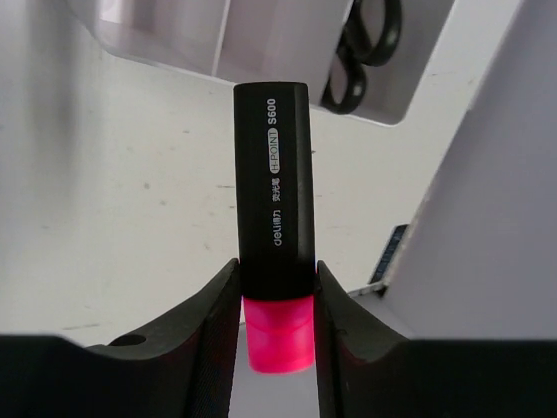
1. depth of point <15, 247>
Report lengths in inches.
10.8 inches.
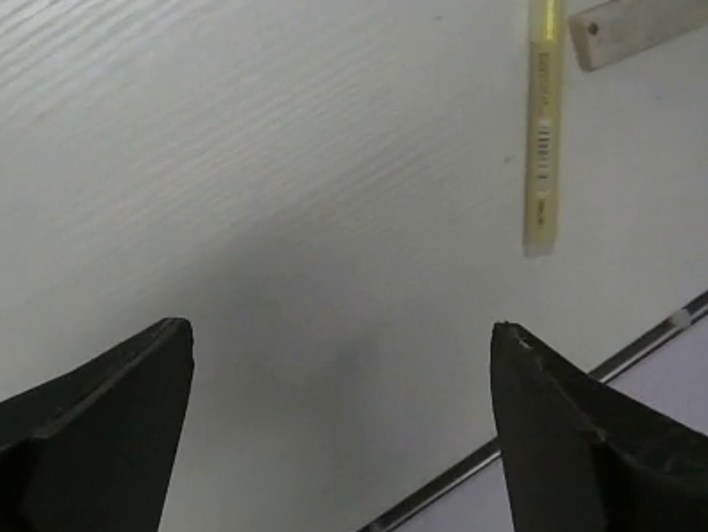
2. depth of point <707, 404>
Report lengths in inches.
12.5 inches.
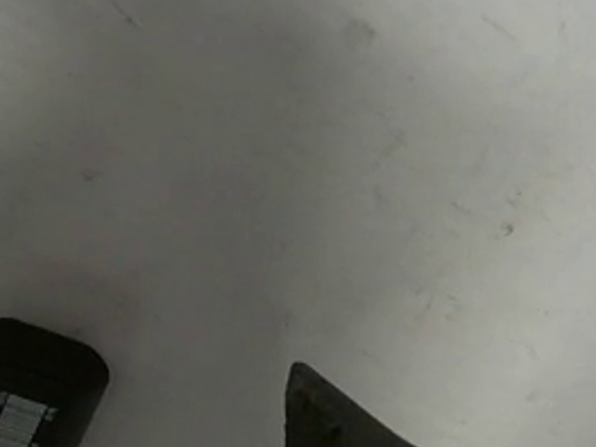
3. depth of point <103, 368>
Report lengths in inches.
5.8 inches.
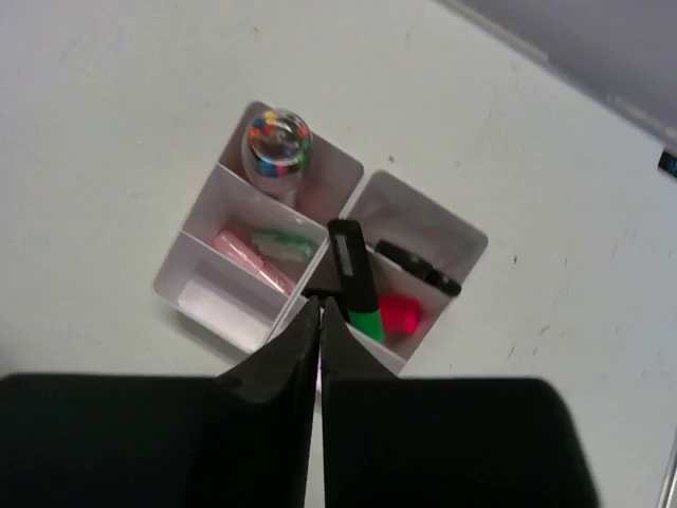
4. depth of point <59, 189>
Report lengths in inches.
14.9 inches.
